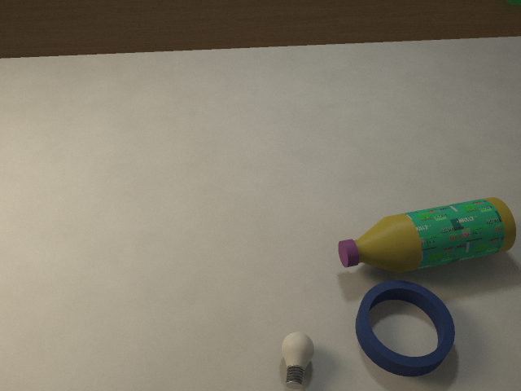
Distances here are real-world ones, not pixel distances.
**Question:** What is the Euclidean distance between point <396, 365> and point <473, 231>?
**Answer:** around 17 centimetres

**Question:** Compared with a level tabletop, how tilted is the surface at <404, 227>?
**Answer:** around 4°

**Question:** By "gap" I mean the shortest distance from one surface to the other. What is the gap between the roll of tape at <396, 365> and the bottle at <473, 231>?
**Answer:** around 1 centimetre

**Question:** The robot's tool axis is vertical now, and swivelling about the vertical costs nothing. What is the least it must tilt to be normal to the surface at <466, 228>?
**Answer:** around 29°

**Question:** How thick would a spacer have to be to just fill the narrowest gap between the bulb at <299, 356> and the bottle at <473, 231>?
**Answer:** around 9 centimetres

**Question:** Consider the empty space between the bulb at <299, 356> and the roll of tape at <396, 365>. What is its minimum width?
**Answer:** around 5 centimetres

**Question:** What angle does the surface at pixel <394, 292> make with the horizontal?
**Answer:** around 89°

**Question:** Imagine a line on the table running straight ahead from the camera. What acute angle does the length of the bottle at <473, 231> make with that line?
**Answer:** around 77°

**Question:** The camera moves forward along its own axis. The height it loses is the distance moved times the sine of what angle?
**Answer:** around 48°

